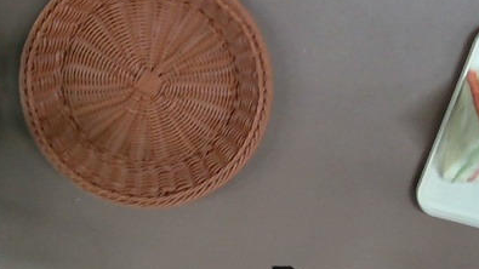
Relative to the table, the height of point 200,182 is 0.05 m.
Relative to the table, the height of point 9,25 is 0.00 m.
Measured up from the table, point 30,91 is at 0.05 m.
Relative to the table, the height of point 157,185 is 0.04 m.
